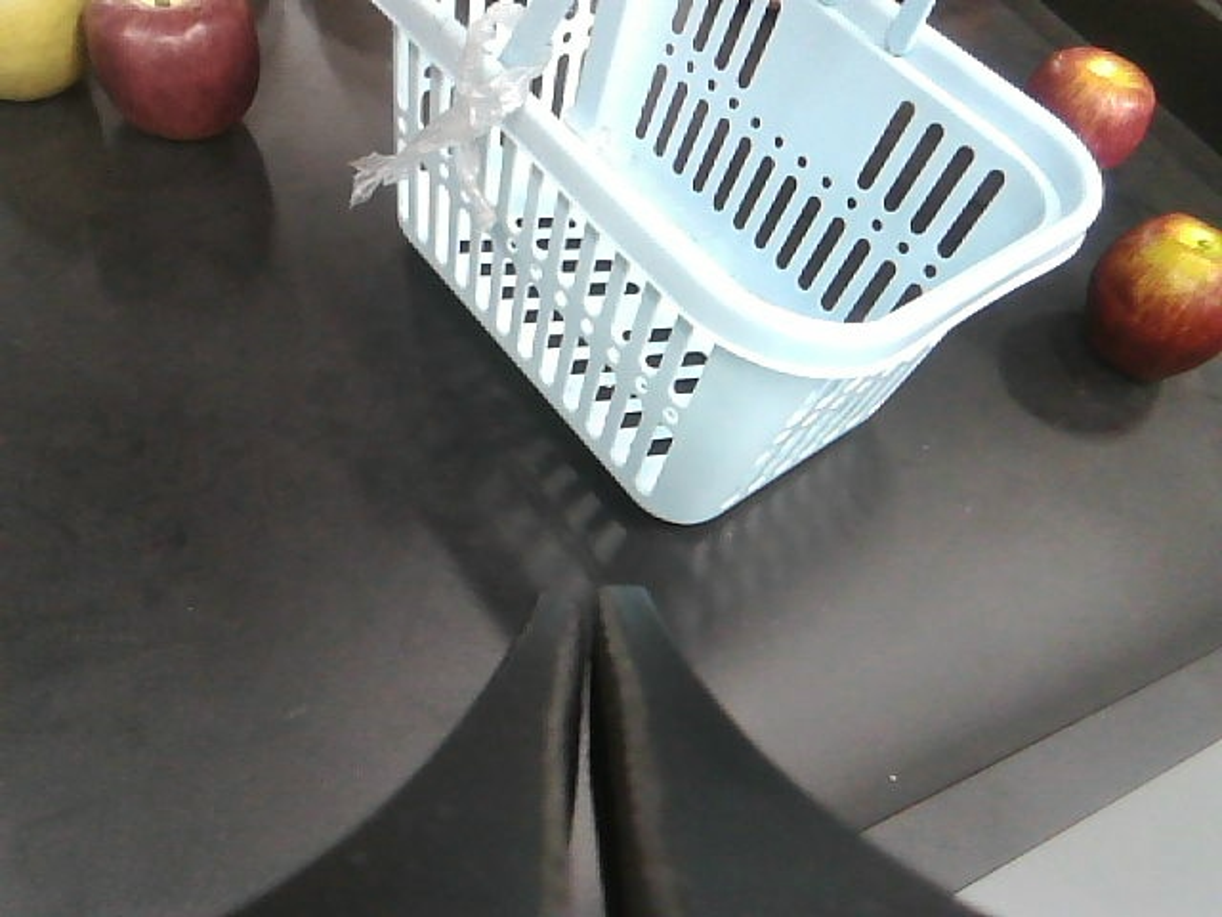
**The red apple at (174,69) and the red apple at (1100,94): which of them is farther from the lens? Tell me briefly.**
The red apple at (1100,94), I'd say.

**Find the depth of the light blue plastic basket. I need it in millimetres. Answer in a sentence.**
I'd estimate 503 mm.

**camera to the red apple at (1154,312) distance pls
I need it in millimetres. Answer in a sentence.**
Its depth is about 482 mm.

